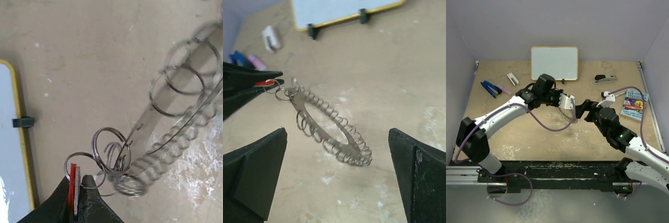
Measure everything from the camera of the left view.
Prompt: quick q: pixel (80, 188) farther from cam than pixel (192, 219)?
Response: no

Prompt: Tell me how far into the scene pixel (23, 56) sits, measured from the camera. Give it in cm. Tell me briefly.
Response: Its depth is about 41.5 centimeters.

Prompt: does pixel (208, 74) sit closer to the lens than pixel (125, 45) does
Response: yes

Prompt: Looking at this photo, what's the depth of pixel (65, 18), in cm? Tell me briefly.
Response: It's about 36.4 centimeters away.

